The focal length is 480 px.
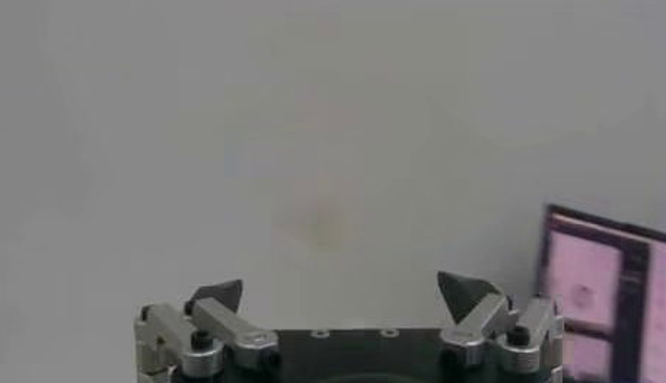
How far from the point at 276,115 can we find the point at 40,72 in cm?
32.0

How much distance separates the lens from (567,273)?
673 mm

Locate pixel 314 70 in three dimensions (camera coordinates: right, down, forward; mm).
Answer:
(-28, -175, 688)

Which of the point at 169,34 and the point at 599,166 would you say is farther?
the point at 599,166

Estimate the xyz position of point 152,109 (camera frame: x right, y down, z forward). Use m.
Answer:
(-0.247, -0.111, 0.644)

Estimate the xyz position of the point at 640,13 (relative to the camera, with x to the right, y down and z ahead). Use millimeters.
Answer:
(515, -298, 800)

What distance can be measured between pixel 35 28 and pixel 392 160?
52.4cm

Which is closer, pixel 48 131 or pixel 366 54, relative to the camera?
pixel 48 131

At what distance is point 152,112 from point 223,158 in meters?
0.114

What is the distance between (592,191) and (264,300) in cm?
54.2

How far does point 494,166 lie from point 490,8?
24.9 centimetres

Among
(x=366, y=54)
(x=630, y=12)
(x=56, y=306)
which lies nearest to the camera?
(x=56, y=306)

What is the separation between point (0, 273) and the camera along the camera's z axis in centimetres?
60.1

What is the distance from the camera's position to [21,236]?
1.995 ft

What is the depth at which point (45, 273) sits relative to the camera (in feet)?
2.006

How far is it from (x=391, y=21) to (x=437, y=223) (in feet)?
1.018

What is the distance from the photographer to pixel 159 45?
2.124 ft

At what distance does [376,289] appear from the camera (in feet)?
2.291

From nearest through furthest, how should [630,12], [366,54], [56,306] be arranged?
[56,306], [366,54], [630,12]

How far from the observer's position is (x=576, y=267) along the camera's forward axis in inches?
26.69

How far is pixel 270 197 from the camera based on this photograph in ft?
2.203

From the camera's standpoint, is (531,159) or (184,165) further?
(531,159)

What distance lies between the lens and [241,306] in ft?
2.163
